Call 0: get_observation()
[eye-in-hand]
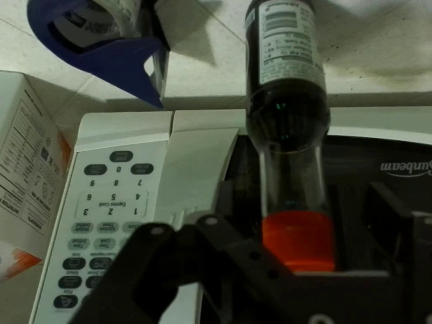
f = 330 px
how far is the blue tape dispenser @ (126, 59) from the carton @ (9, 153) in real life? 6.0 inches
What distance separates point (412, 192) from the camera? 9.8 inches
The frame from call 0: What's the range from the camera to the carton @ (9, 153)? 11.0 inches
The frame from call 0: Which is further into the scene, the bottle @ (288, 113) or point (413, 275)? The bottle @ (288, 113)
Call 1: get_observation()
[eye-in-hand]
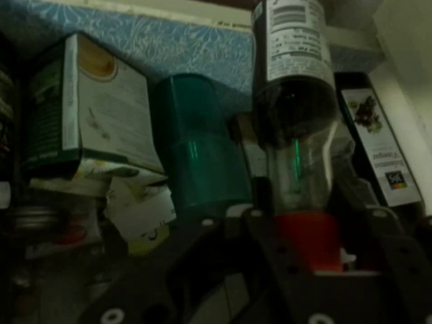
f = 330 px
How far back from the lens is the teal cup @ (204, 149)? 11.5 inches
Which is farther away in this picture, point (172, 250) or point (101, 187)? Point (101, 187)
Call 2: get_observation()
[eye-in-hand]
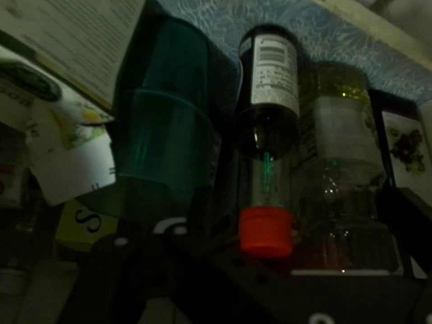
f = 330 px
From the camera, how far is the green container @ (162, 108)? 8.1 inches
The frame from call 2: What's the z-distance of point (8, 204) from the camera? 10.2 inches
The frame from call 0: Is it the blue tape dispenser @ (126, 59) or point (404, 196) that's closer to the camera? The blue tape dispenser @ (126, 59)
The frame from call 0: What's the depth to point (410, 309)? 2.8 inches
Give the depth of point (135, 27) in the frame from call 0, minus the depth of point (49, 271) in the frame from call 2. -5.8 inches
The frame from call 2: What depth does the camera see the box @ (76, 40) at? 7.3 inches
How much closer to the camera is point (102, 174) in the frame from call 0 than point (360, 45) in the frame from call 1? 2.9 inches
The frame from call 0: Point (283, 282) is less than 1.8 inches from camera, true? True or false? False
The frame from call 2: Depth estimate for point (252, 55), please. 9.2 inches
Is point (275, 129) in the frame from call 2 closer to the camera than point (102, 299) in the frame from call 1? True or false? False
